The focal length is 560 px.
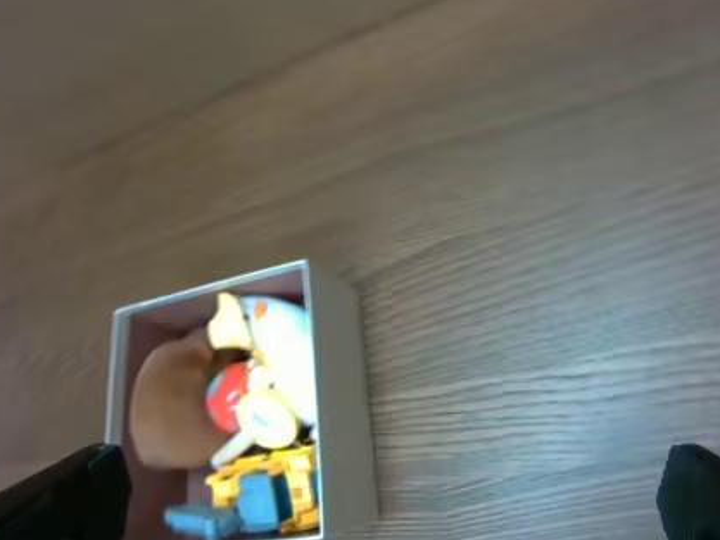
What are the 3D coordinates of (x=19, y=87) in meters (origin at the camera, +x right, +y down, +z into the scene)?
(-0.372, -0.201, 0.628)

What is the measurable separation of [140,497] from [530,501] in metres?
0.31

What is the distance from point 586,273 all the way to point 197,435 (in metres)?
0.33

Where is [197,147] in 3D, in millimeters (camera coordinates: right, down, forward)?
(-182, -138, 640)

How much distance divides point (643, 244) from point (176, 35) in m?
0.49

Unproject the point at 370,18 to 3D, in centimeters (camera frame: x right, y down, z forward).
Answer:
(1.1, -26.0, 57.7)

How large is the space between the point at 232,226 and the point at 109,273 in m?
0.17

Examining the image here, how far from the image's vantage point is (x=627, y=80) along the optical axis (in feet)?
1.46

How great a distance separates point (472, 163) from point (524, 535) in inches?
11.68

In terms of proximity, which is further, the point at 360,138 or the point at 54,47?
the point at 54,47

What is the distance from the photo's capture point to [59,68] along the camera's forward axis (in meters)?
0.61

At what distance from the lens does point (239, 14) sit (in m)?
0.56

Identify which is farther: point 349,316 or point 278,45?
point 278,45

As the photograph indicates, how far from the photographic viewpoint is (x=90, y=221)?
68.4 cm

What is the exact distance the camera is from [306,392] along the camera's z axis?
1.381 ft

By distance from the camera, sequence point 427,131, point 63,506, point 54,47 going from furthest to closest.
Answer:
point 54,47 → point 427,131 → point 63,506

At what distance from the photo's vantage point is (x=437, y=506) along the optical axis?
1.358 feet

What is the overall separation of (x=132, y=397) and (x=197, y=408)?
0.05 m

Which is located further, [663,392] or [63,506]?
[663,392]

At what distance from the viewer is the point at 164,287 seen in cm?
60.1

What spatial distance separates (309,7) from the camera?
563mm

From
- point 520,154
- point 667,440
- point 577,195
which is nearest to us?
point 667,440

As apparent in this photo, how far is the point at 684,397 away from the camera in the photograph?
36.3cm
